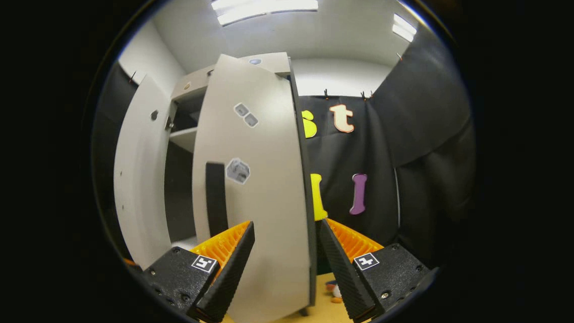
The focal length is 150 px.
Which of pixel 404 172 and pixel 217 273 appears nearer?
pixel 217 273

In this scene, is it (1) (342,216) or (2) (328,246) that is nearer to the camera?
(2) (328,246)

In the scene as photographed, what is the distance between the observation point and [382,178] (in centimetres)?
84.0

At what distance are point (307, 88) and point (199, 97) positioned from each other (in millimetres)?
851

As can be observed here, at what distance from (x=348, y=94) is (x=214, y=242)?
4.159 feet

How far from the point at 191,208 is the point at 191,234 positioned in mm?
147

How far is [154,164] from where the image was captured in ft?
1.142

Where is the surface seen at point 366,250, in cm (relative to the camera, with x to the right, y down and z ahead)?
(5.8, 7.1, 7.7)

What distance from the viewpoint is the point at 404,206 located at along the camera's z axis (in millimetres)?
709

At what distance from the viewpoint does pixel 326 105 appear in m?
1.005

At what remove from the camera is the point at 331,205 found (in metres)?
0.821

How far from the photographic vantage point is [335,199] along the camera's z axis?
830 mm

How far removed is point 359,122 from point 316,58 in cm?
99.6

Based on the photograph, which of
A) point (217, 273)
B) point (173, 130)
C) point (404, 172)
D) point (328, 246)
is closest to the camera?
point (217, 273)

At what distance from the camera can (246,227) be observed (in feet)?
0.423

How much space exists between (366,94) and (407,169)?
0.762m

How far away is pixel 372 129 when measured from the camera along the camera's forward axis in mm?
929

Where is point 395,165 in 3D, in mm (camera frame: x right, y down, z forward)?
(729, 17, 818)

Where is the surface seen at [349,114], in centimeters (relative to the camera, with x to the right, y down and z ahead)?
(43.8, -37.6, 96.0)

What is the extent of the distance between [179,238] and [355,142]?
3.719 ft

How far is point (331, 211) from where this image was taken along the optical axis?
814 mm

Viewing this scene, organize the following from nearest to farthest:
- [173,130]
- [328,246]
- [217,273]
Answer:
[217,273]
[328,246]
[173,130]

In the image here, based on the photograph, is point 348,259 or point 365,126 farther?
point 365,126
